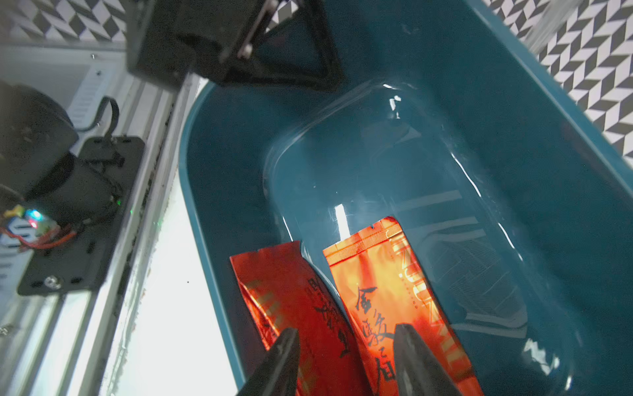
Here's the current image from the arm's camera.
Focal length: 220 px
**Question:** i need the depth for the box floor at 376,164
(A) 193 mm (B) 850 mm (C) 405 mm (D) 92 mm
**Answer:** A

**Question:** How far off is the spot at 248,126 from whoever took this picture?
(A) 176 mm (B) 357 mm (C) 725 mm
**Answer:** A

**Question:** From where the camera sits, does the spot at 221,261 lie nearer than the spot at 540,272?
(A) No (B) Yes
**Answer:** B

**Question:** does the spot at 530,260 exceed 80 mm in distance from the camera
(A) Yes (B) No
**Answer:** A

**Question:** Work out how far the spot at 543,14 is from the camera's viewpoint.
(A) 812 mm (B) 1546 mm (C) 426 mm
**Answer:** C

